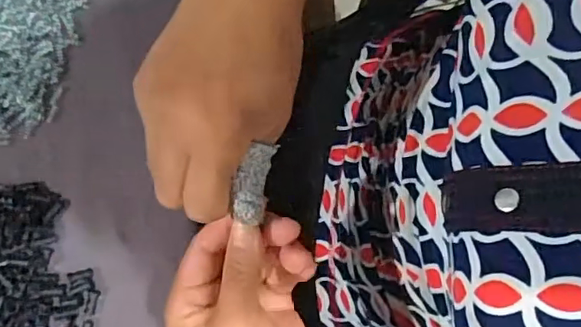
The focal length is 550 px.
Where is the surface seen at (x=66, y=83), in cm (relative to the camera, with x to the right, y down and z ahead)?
(-15.8, -5.7, 38.1)

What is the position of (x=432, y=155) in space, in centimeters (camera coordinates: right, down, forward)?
(8.2, -0.4, 32.5)

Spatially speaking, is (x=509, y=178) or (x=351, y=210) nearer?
(x=509, y=178)

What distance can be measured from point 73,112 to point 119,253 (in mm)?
105

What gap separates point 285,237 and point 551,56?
15.0 cm

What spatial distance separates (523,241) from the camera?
23.8 centimetres

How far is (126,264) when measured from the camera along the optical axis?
0.371 m

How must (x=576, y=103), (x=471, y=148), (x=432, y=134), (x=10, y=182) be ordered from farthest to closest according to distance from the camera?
(x=10, y=182) > (x=432, y=134) > (x=471, y=148) > (x=576, y=103)

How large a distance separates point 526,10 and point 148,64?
0.574 ft

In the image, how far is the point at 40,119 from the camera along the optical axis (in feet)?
1.239

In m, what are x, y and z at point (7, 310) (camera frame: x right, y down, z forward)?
(-0.188, 0.098, 0.350)

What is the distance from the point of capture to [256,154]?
27.0 cm

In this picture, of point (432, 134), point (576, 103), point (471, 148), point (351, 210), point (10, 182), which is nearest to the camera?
point (576, 103)

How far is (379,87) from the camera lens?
0.440m

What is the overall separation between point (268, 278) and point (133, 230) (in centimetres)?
11.2

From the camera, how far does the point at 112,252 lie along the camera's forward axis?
0.371m

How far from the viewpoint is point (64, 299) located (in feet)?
1.173

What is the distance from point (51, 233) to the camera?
0.366 m

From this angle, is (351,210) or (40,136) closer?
(40,136)

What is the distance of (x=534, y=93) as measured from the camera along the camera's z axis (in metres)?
0.246

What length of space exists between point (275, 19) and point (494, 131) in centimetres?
11.3

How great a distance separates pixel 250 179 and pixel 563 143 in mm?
139
